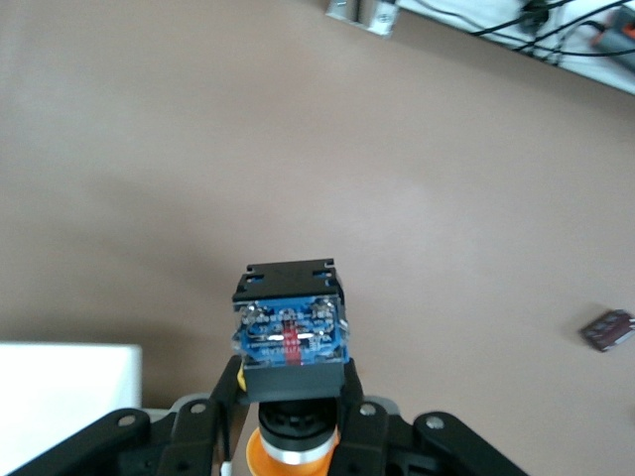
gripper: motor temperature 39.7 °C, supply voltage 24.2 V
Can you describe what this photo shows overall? A black gripper reaches in from the bottom edge over a plain beige surface, with a dark-topped electrical component and a round part between its arms. A small dark item lies off to the right, and a bright white object sits at the lower left. Cables and some hardware are visible at the top right.
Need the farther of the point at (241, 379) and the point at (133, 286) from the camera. the point at (133, 286)
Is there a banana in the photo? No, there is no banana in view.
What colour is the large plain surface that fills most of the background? Beige
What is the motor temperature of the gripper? 39.7 °C
